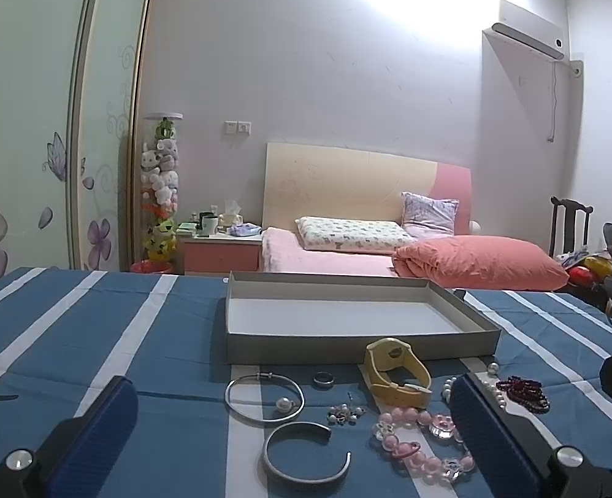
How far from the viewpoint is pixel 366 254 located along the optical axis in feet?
6.788

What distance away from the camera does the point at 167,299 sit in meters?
0.514

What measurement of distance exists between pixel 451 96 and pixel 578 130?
4.447ft

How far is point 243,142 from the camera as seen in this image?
2.372 meters

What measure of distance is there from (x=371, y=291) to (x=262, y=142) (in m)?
1.996

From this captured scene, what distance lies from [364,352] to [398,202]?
226.1cm

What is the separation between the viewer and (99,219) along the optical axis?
1.790 m

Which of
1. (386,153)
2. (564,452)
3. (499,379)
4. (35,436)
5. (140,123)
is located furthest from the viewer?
(386,153)

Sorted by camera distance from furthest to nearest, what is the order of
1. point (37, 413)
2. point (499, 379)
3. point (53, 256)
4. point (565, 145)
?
point (565, 145)
point (53, 256)
point (499, 379)
point (37, 413)

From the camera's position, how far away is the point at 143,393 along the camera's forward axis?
0.295 meters

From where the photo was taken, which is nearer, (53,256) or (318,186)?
(53,256)

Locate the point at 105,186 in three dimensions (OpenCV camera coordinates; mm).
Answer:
(-1103, -359, 1862)

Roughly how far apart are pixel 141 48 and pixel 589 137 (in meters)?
3.542

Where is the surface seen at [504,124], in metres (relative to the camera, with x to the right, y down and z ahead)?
(1.592, -1.019, 2.609)

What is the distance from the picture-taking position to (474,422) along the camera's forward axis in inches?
3.53

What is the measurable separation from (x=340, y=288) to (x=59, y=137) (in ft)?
4.604

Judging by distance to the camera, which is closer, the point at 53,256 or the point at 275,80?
the point at 53,256

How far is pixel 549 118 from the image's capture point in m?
2.658

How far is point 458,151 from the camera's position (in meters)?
2.598

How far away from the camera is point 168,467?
0.713ft

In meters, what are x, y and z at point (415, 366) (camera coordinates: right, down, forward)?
(0.110, 0.116, 0.353)

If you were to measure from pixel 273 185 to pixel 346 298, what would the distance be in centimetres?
190.7

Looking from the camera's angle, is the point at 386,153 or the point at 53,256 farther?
the point at 386,153
